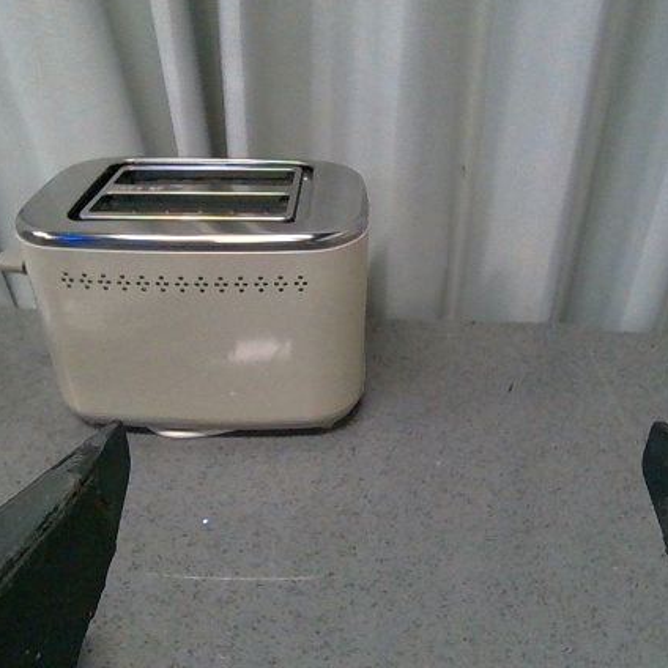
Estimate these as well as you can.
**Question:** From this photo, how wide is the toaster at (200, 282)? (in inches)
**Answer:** I'd put it at 9.3 in.

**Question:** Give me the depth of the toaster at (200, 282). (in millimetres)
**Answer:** It's about 422 mm away.

